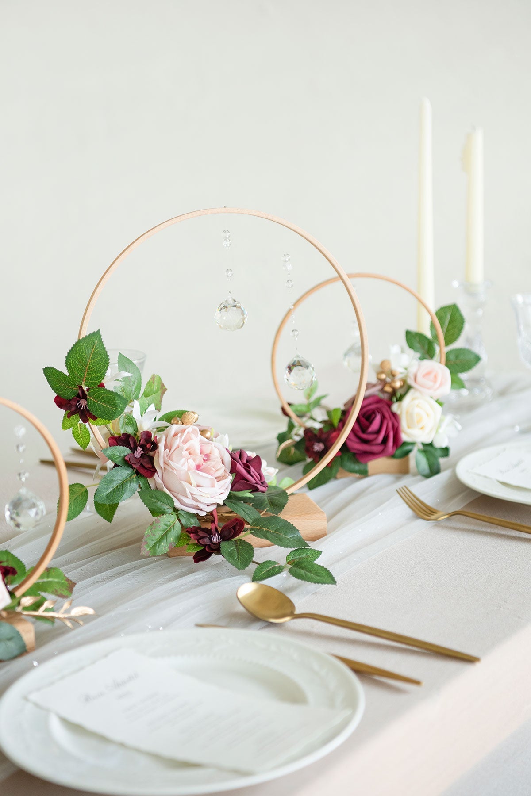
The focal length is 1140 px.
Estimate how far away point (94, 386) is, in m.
1.005
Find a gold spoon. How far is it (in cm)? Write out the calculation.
Pixel: (284, 612)
Opposite edges: (236, 593), (478, 660)
Apparent size = √((478 - 236)² + (660 - 593)²) = 251 px
Real size ≈ 20.6 cm
Depth = focal length · real size / apparent size = 1140 · 20.6 / 251 = 93.6 cm
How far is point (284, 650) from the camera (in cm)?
84.0
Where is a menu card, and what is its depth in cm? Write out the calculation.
Pixel: (182, 713)
Opposite edges: (29, 694), (323, 735)
Apparent size = √((323 - 29)² + (735 - 694)²) = 297 px
Real size ≈ 20.3 cm
Depth = focal length · real size / apparent size = 1140 · 20.3 / 297 = 77.9 cm
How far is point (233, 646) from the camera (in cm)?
85.4
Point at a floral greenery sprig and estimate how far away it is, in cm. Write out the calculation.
Pixel: (175, 469)
Opposite edges: (48, 367), (332, 582)
Apparent size = √((332 - 48)² + (582 - 367)²) = 356 px
Real size ≈ 31.9 cm
Depth = focal length · real size / apparent size = 1140 · 31.9 / 356 = 102.2 cm
